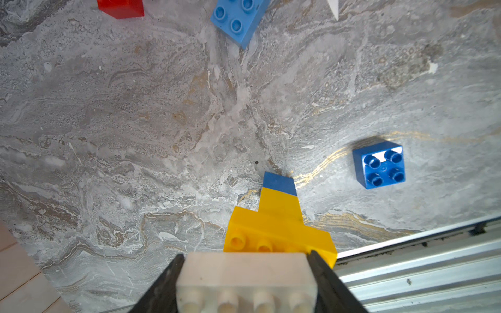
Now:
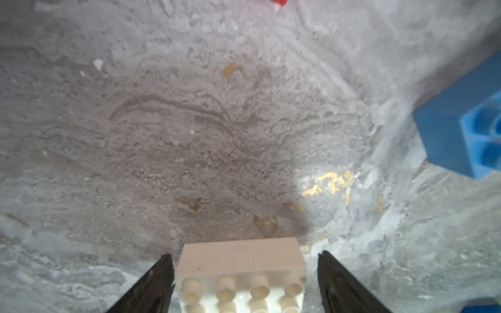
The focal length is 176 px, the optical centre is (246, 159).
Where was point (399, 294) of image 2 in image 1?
[285, 148]
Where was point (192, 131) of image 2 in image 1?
[134, 80]
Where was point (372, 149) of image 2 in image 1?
[208, 56]
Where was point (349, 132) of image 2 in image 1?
[193, 53]
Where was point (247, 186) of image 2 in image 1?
[163, 98]
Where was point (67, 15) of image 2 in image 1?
[89, 55]
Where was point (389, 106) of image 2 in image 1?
[204, 31]
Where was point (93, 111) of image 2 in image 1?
[103, 86]
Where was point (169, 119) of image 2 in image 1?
[125, 78]
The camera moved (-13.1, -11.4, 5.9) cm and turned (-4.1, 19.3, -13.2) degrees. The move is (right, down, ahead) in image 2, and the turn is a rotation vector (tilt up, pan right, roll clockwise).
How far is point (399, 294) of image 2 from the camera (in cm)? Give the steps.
Match in image 1: (285, 148)
Lens distortion: small, but non-square pixels can throw off triangulation
Depth ~ 12.9 cm
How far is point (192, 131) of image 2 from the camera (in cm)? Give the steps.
Match in image 1: (134, 80)
Lens distortion: small
Corrected for the turn = (134, 80) rotated by (4.1, -19.3, 13.2) degrees = (49, -8)
Shift in x = 49 - 192 = -143 px
Pixels from centre = 49 - 246 = -197 px
Depth = (focal length * move right - pixels from centre * move ahead) / shift = (176 * (-13.1) - (-197) * 5.9) / (-143) = (-2305.6 - (-1162.3)) / (-143) = -1143.3 / (-143) = 8.0 cm
